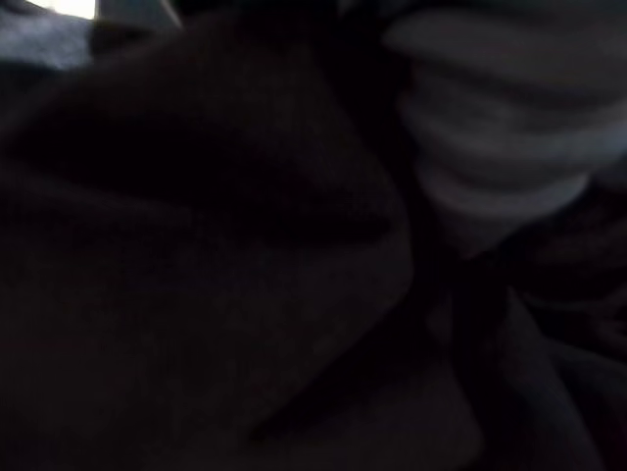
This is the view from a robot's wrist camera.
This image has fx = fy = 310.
Depth reading at point (458, 120)? A rough figure will do. Say it as you would aloud. -> Six centimetres
Point (574, 179) is how far from the camera? A rough figure will do. Say it as you would aloud. -> Six centimetres
Distance between point (443, 79) and point (83, 371) please
A rough figure will do. Say it as you would aloud. -> Eight centimetres
Guess how far point (443, 79) is from the lens. A rough figure will do. Say it as you would aloud. -> Five centimetres
What's the distance between point (574, 179) and point (458, 120)? A rough figure will do. Say it as you would aloud. -> Three centimetres
